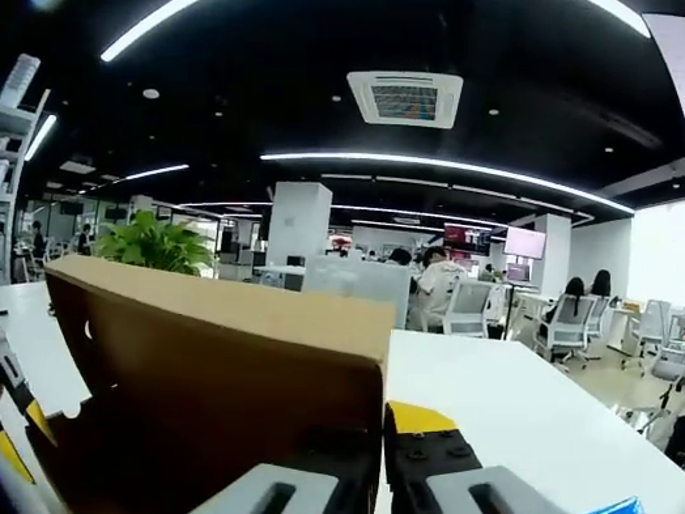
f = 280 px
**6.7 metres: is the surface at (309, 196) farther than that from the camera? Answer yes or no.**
No

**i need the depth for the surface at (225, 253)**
4.80 metres

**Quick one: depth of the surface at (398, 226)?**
4.61 metres

